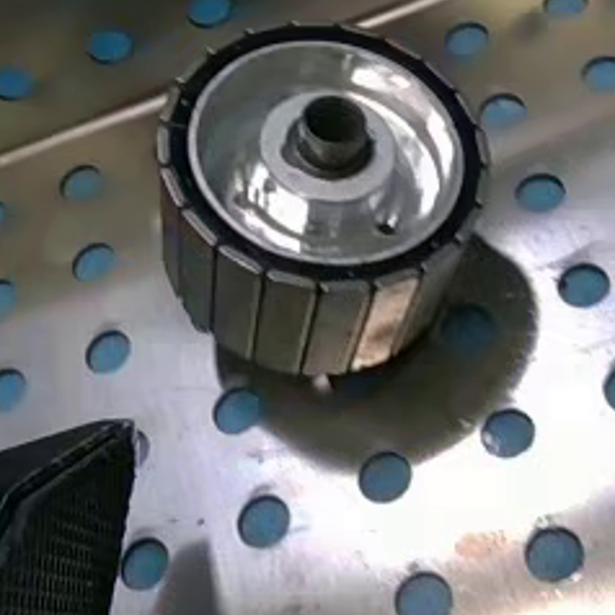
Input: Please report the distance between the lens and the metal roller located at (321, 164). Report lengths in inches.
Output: ~4.2 in
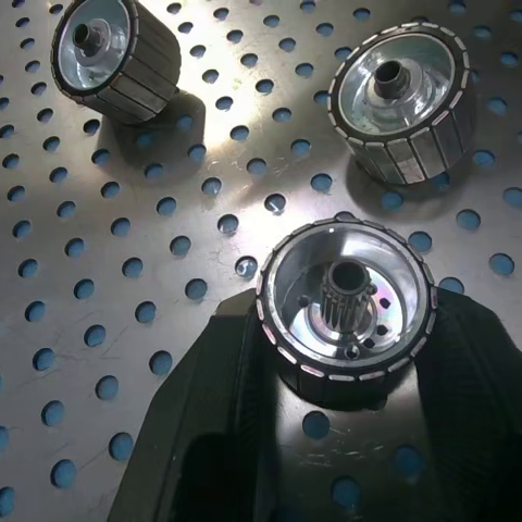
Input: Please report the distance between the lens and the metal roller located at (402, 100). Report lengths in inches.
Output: ~4.1 in
